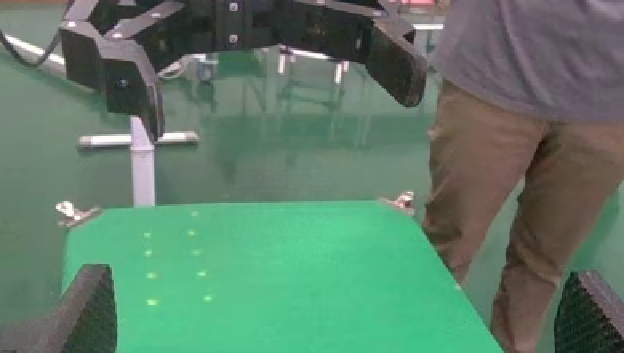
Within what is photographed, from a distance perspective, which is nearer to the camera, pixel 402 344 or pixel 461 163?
pixel 402 344

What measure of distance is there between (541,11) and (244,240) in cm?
62.4

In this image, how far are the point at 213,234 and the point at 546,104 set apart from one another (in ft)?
2.076

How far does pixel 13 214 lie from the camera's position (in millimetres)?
2489

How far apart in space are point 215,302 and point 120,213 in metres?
0.341

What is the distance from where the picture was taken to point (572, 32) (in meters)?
1.191

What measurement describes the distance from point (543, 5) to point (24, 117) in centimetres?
274.9

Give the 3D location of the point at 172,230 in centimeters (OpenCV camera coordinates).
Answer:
(-25.1, 9.9, 124.3)

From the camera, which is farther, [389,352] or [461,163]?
[461,163]

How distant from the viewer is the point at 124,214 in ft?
4.231

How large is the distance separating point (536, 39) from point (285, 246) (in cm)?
54.9

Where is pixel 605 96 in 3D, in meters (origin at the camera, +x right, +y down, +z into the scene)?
(0.519, -0.139, 1.264)

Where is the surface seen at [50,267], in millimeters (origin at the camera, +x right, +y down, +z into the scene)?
(-841, 295, 2205)

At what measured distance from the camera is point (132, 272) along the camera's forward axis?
1127 millimetres

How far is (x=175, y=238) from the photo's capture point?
122.1 cm

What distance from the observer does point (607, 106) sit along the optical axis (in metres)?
1.276

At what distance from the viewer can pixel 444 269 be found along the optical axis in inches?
44.50

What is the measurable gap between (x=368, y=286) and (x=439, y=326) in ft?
0.448

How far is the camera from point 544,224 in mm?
1476

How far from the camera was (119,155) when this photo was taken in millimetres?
2949
